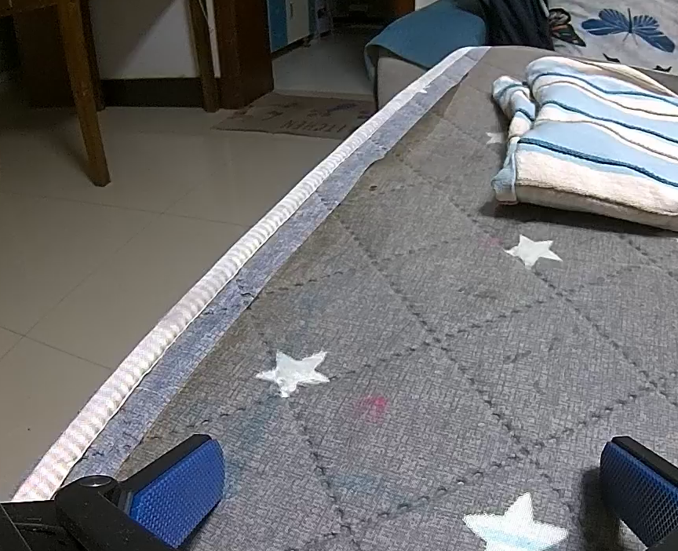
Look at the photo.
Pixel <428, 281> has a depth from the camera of 21.3 cm.
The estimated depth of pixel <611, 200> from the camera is 23.1 cm.
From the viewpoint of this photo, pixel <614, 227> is 23.7 cm away.
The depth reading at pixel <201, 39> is 239.6 cm.
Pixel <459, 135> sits 33.1 cm from the camera.
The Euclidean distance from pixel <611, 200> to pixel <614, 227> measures 1.3 cm.
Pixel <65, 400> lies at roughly 113.5 cm from the camera.
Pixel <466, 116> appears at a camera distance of 36.0 cm.
